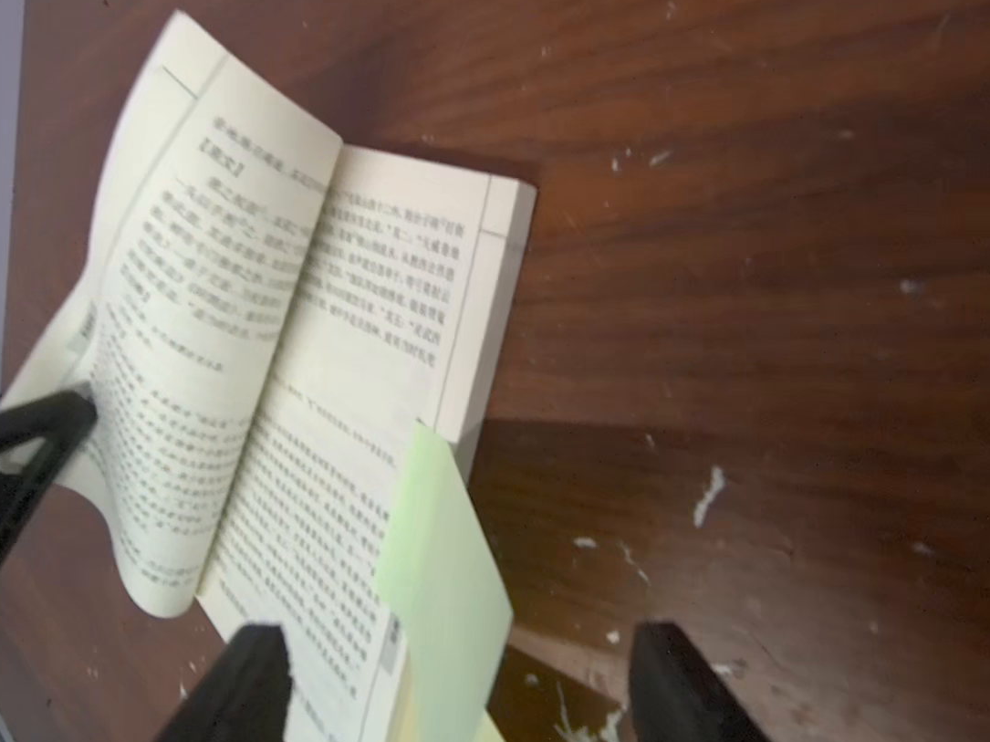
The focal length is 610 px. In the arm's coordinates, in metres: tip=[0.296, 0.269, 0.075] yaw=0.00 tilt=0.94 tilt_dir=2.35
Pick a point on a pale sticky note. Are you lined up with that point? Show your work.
Pale sticky note: at (438, 581)
Spot straight below the gripper: (637, 566)
Gap right in the image ≈ -0.055 m
Gap up in the image ≈ -0.013 m
Image right, in the arm's axes = (cos(yaw), sin(yaw)) = (cos(0.00), sin(0.00)) = (1.000, 0.000)
Image up, in the arm's axes = (-sin(yaw), cos(yaw)) = (0.000, 1.000)
Move = gap right × image right + gap up × image up = -0.055 × (1.000, 0.000) + (-0.013) × (0.000, 1.000) = (-0.055, -0.013) m
Target = tip + move = (0.296, 0.269) + (-0.055, -0.013) = (0.241, 0.256) m
Distance to move = √((-0.055)² + (-0.013)²) = 0.057 m
Lined up (within 0.02 m)? 0.057 ≥ 0.02, so no
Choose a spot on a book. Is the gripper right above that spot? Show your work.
Book: at (279, 316)
Spot straight below the gripper: (637, 566)
Gap right in the image ≈ -0.117 m
Gap up in the image ≈ 0.059 m
Image right, in the arm's axes = (cos(yaw), sin(yaw)) = (cos(0.00), sin(0.00)) = (1.000, 0.000)
Image up, in the arm's axes = (-sin(yaw), cos(yaw)) = (0.000, 1.000)
Move = gap right × image right + gap up × image up = -0.117 × (1.000, 0.000) + 0.059 × (0.000, 1.000) = (-0.117, 0.059) m
Target = tip + move = (0.296, 0.269) + (-0.117, 0.059) = (0.179, 0.328) m
Distance to move = √((-0.117)² + 0.059²) = 0.131 m
Lined up (within 0.02 m)? 0.131 ≥ 0.02, so no
